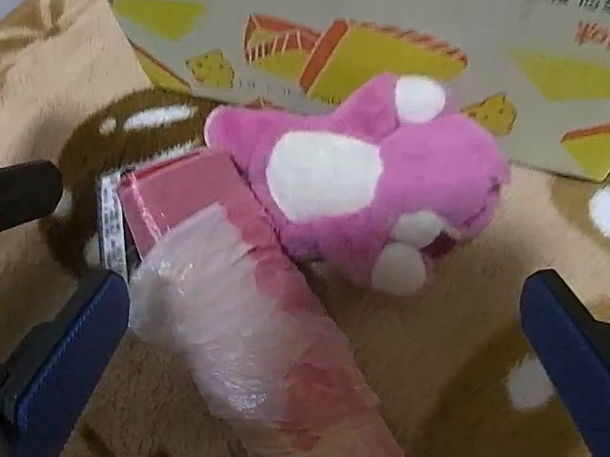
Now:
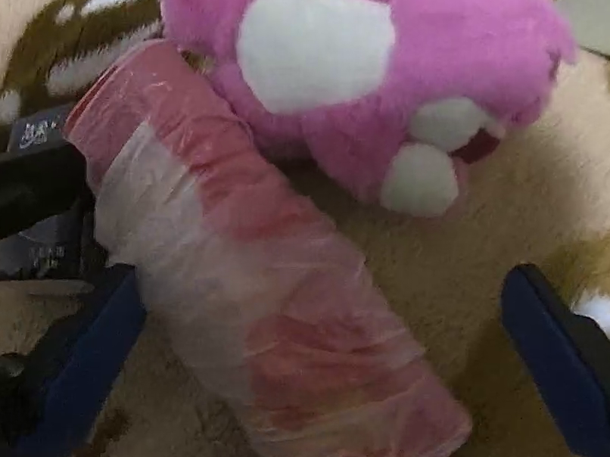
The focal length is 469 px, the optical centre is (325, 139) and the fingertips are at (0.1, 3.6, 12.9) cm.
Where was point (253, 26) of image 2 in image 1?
[279, 157]
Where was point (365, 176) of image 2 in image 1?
[359, 266]
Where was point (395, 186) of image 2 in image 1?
[381, 273]
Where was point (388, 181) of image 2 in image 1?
[376, 269]
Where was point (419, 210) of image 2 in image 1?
[399, 291]
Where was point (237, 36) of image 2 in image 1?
[267, 163]
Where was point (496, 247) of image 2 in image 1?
[457, 323]
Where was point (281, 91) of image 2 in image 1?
[299, 204]
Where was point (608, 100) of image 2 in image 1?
[551, 206]
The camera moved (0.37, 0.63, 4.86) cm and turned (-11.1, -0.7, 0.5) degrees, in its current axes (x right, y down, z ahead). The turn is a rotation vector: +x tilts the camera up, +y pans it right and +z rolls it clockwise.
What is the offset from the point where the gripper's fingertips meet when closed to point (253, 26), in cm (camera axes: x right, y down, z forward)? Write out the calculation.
Same point in image 1: (279, 157)
Lens distortion: too large to triangulate
Estimated depth ~ 12.0 cm
Right of the camera = (x - centre x) * depth / focal length = (253 - 325) * 12.0 / 469 = -1.8 cm
Down from the camera = (y - centre y) * depth / focal length = (26 - 139) * 12.0 / 469 = -2.9 cm
From the fingertips = (right, down, depth) - fingertips = (-1.8, -2.9, 12.0) - (0.1, 3.6, 12.9) = (-1.9, -6.5, -0.9) cm
If I closed now, would that point be between the fingertips? no
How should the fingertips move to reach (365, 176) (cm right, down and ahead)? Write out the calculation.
Same point in image 1: (359, 266)
Lens distortion: small
With the camera's turn undone = (359, 266) rotated by (11.1, 0.7, -0.5) degrees = (364, 172)
Disparity in y = 172 - 176 = -4 px, too small to triangulate
Estimated depth ~ 11.3 cm
Right of the camera = (x - centre x) * depth / focal length = (365 - 325) * 11.3 / 469 = 1.0 cm
Down from the camera = (y - centre y) * depth / focal length = (176 - 139) * 11.3 / 469 = 0.9 cm
From the fingertips = (right, down, depth) - fingertips = (1.0, 0.9, 11.3) - (0.1, 3.6, 12.9) = (0.9, -2.7, -1.6) cm
If I closed now, would that point be between the fingertips? no
